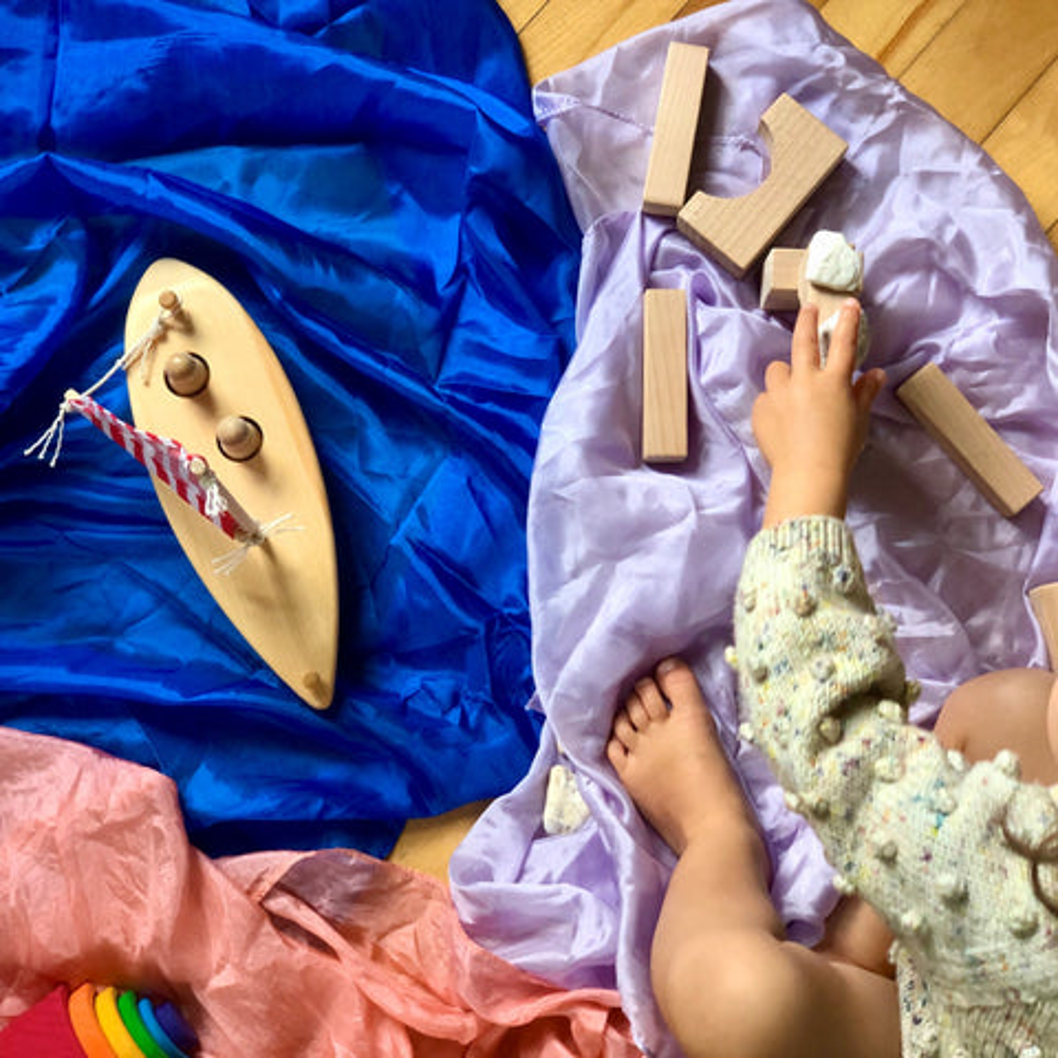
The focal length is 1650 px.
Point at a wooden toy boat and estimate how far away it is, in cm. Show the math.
Position in the image: (247, 461)
Opposite edges: (164, 263), (322, 708)
Size in pixels = sqrt((322 - 164)**2 + (708 - 263)**2) = 472 px
Real size ~ 34.4 cm
Depth = focal length * real size / size in pixels = 1650 * 34.4 / 472 = 120.3 cm
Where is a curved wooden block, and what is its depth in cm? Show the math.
Position in the image: (774, 192)
Opposite edges: (710, 254), (821, 122)
Size in pixels = sqrt((821 - 710)**2 + (254 - 122)**2) = 172 px
Real size ~ 12.3 cm
Depth = focal length * real size / size in pixels = 1650 * 12.3 / 172 = 118.0 cm
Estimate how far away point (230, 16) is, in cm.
124.4
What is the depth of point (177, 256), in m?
1.25
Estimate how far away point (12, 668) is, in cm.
120.7
